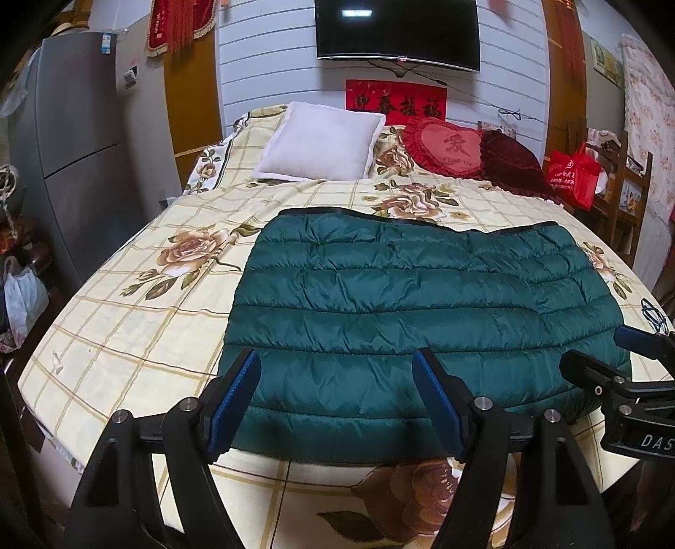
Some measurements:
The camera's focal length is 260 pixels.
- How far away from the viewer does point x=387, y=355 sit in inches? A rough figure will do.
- 7 inches.
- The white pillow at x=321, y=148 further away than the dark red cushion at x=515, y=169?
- No.
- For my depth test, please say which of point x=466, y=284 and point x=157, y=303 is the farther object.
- Point x=157, y=303.
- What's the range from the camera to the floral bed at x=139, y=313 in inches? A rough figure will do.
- 13 inches.
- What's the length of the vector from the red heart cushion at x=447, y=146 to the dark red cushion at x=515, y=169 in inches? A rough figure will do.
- 14 inches.
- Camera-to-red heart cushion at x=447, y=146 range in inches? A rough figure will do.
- 38 inches.
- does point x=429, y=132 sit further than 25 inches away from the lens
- Yes.
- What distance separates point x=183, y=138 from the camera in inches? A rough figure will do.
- 42 inches.
